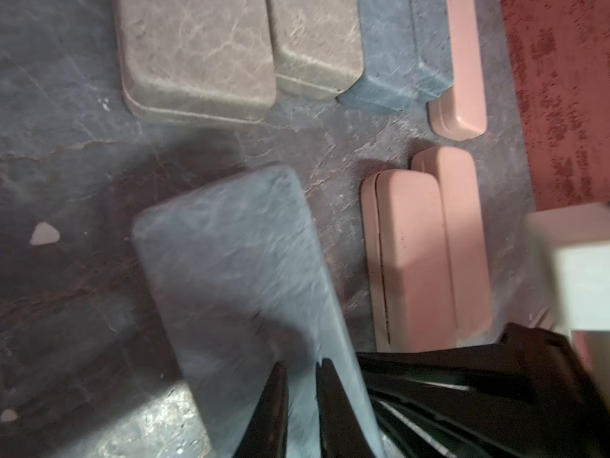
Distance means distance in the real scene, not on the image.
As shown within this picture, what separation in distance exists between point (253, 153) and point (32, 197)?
0.331 ft

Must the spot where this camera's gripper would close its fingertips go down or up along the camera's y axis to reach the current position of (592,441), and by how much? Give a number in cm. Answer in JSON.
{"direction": "down", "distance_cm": 2.3}

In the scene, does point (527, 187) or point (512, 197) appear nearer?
point (512, 197)

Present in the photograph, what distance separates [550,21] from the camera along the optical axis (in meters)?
0.429

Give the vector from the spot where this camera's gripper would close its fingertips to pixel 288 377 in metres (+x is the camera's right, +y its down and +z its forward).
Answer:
(-0.006, 0.003, 0.002)

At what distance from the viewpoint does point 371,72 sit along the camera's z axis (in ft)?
0.569

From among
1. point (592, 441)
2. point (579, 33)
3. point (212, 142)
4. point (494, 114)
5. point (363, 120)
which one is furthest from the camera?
point (579, 33)

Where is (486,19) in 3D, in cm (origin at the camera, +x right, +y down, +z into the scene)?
(27.5, -29.7, 38.8)

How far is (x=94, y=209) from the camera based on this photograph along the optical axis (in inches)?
4.46

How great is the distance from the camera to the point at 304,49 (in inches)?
5.65

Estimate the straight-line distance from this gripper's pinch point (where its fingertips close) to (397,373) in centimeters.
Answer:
6.7

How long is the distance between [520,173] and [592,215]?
1.410 feet

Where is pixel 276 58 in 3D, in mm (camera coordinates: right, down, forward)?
(-15, -87, 139)

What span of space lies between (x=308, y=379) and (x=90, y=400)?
93mm

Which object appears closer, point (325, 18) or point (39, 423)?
point (39, 423)

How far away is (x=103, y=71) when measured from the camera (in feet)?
0.390

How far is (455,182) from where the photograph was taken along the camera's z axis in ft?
0.763

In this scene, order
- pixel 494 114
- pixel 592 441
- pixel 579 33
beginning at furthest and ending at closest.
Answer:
pixel 579 33 → pixel 494 114 → pixel 592 441

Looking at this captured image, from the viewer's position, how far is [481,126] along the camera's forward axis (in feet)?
0.899

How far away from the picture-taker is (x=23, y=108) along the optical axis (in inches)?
4.06

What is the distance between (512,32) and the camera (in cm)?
46.9

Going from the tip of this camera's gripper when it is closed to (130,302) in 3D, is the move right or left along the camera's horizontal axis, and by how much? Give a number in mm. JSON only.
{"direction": "left", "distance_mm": 80}

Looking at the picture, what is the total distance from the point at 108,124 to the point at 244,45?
7.2 centimetres

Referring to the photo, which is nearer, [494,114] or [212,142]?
[212,142]

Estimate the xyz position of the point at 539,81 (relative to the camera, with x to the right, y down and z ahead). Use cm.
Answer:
(41.6, -24.4, 45.6)

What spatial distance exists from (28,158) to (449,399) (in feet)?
0.654

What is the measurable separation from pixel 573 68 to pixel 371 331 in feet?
1.800
